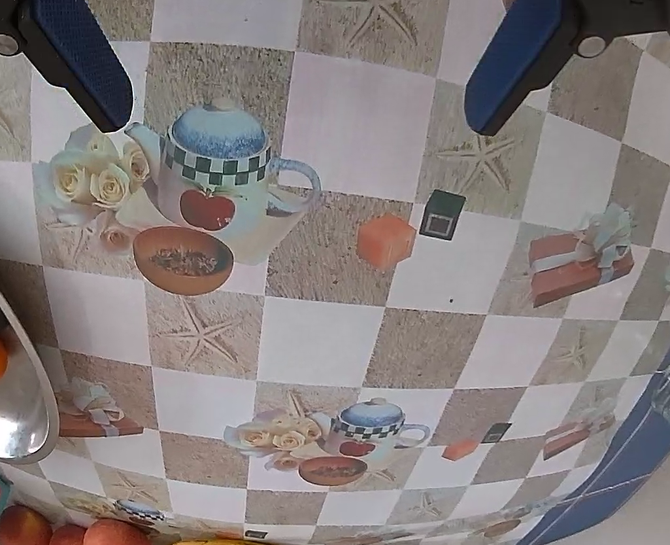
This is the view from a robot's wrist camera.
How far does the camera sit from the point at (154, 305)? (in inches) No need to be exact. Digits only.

8

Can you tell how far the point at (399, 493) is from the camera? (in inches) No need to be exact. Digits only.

12

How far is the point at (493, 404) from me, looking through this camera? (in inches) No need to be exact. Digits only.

11

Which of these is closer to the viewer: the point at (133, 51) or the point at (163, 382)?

point at (133, 51)

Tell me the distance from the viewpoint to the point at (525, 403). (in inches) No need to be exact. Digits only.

11

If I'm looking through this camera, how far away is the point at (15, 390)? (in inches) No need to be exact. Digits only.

9

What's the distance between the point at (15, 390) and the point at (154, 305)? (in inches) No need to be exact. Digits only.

6

